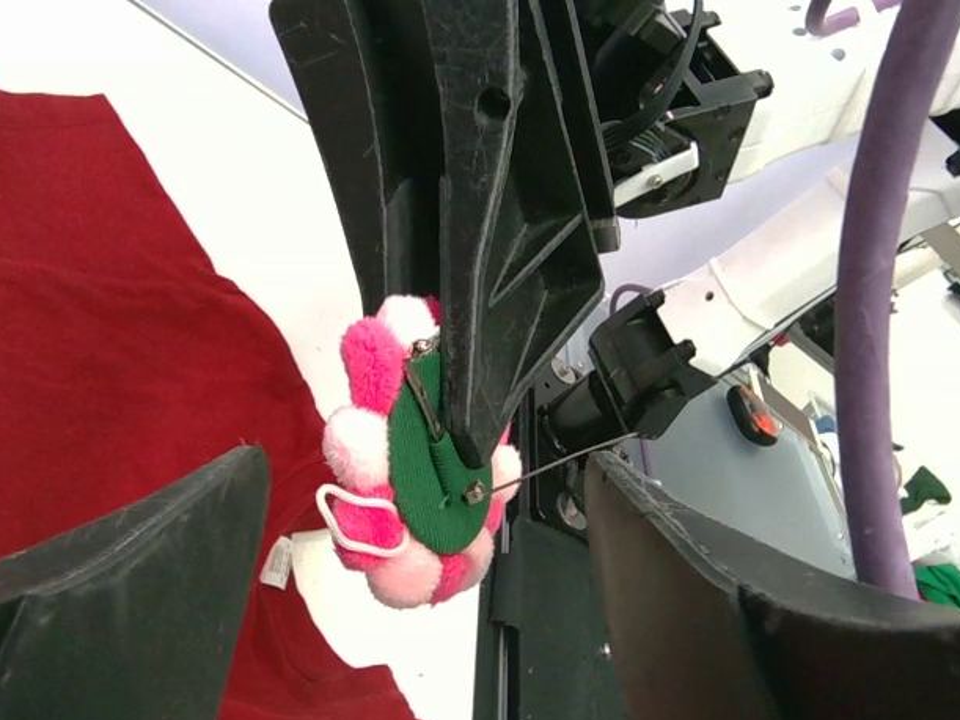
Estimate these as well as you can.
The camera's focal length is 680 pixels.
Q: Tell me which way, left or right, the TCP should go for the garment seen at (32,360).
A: Left!
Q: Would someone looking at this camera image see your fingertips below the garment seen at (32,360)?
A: Yes.
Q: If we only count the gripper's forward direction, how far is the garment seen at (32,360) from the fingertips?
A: The garment seen at (32,360) is 14.3 centimetres ahead.
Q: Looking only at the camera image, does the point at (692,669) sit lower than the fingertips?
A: Yes.
